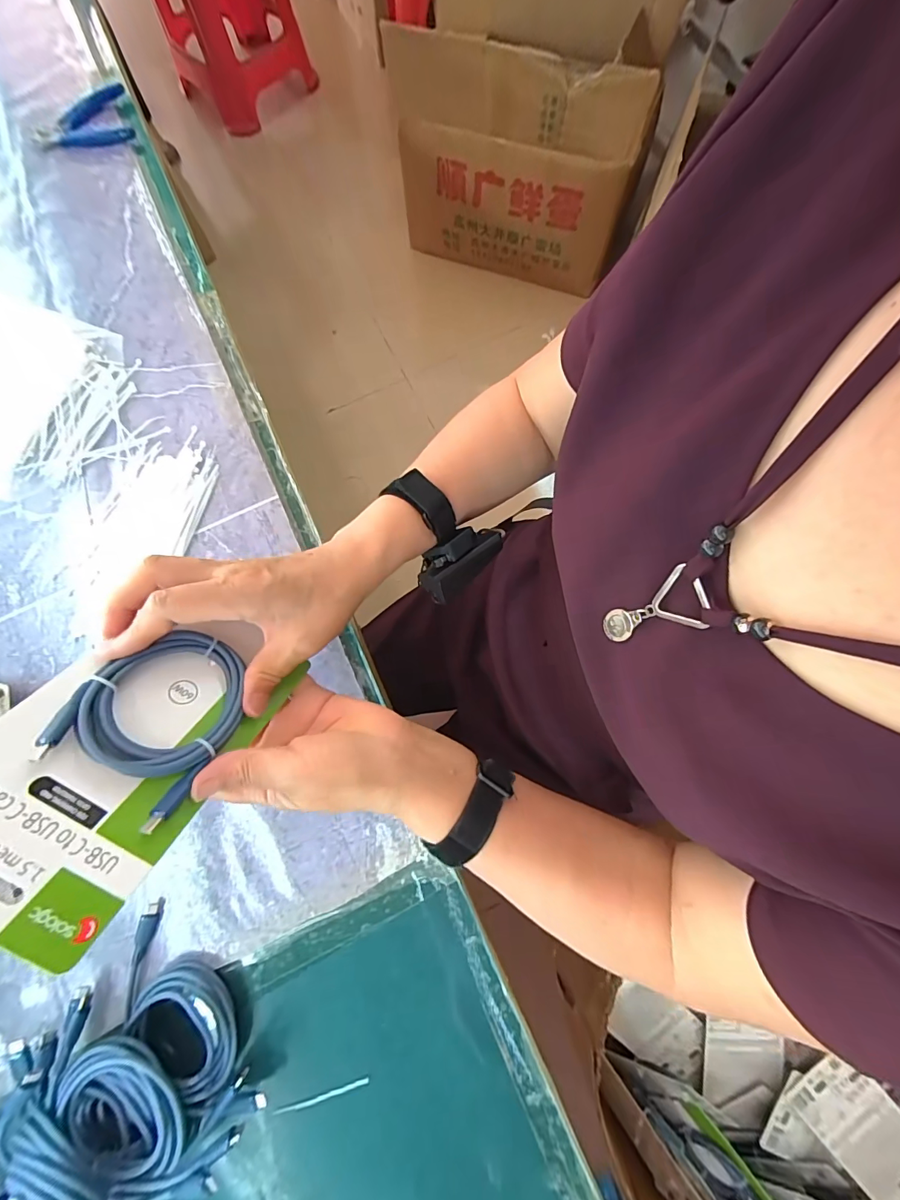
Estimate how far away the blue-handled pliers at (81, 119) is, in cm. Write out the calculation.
Edge pixels: (43, 147), (132, 126)
Physical span across the line of sight ≈ 10.7 cm
Span in pixels = √((132 − 43)² + (147 − 126)²) = 91 px
Focal length ≈ 430 px
Depth = focal length × physical span ÷ span in pixels = 430 × 10.7 ÷ 91 = 50.6 cm
